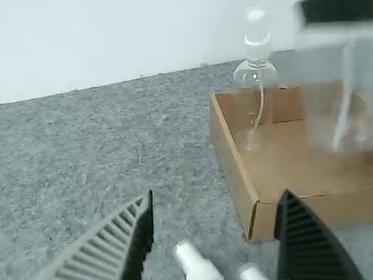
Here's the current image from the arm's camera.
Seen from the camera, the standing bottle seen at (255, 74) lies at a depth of 29 cm.
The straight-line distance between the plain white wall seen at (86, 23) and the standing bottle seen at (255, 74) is 23 cm.
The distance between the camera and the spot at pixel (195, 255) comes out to 23 cm.
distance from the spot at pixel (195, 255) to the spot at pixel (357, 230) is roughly 13 cm
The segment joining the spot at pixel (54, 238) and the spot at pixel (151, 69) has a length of 28 cm.
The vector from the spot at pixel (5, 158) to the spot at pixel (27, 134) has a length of 4 cm.
